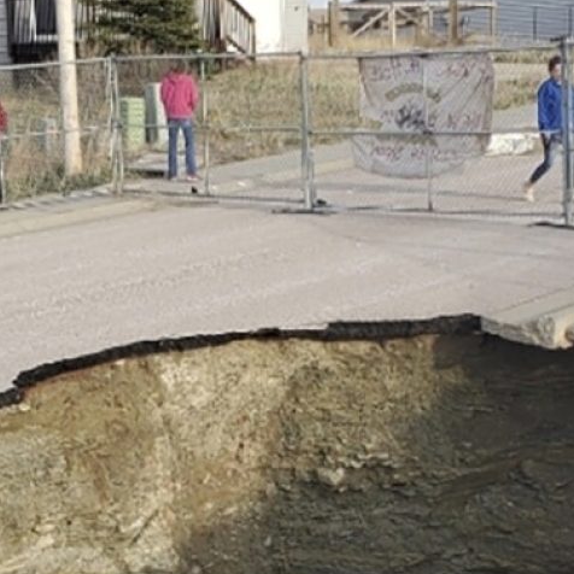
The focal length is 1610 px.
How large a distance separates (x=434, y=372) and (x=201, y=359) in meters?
1.67

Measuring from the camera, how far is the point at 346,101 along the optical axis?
2747 centimetres

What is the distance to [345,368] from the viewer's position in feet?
37.3

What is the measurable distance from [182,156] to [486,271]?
402 inches

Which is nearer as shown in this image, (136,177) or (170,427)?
(170,427)

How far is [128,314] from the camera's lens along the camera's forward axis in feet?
39.8

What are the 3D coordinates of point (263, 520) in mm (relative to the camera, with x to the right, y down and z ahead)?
(-166, 1658, 11359)

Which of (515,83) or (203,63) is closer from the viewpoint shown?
(203,63)

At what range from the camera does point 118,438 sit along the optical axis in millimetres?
10487

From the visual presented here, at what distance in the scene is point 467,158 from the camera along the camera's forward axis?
17.5 m

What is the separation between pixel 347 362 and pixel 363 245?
4.08 m

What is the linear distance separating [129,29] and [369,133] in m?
16.4

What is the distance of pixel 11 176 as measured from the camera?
20.5 meters

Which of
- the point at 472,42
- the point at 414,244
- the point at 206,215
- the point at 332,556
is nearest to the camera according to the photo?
the point at 332,556

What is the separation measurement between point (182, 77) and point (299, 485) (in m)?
10.2

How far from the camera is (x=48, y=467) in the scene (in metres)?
9.97

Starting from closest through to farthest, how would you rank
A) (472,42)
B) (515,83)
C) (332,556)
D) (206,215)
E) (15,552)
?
(15,552) < (332,556) < (206,215) < (515,83) < (472,42)

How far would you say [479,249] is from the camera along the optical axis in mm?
14810

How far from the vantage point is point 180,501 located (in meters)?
10.9

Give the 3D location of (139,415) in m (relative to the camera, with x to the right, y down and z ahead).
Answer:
(-0.98, 0.85, 10.67)

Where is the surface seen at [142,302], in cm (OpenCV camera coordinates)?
(-113, 12, 1265)

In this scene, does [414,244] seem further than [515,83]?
No

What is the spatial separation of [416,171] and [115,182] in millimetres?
4381
